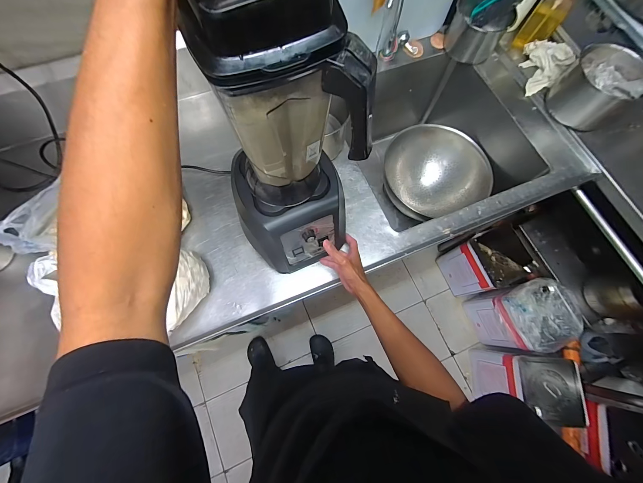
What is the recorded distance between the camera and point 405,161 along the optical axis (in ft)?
3.417

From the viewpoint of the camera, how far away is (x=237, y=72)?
22.9 centimetres

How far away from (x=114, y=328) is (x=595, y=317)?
5.375ft

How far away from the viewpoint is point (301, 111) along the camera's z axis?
12.64 inches

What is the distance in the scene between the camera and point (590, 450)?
102.2cm

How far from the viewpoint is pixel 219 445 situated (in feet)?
4.085

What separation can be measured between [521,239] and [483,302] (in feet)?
1.122

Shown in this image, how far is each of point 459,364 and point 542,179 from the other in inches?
40.75

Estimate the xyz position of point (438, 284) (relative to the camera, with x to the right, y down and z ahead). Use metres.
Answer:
(0.649, 0.237, 1.498)

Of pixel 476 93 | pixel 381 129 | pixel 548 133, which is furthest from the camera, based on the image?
pixel 381 129

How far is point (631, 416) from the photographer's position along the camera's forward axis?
3.309 feet

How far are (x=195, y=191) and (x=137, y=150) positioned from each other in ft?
1.916

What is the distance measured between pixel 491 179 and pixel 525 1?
0.511 meters

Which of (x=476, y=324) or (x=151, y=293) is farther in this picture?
(x=476, y=324)

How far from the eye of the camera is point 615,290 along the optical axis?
3.505 ft

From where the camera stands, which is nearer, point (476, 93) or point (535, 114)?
point (535, 114)

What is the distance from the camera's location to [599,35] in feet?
2.563

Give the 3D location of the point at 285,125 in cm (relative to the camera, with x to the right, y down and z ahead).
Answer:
(-4.4, -14.1, 33.0)

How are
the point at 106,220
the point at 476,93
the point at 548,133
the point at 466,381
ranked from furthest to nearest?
1. the point at 466,381
2. the point at 476,93
3. the point at 548,133
4. the point at 106,220

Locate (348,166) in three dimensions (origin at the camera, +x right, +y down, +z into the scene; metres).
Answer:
(0.075, -0.210, 0.757)

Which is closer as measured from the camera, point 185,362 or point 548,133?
point 548,133

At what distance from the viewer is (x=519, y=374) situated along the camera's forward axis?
1.056 m

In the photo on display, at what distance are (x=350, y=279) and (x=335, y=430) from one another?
0.279m
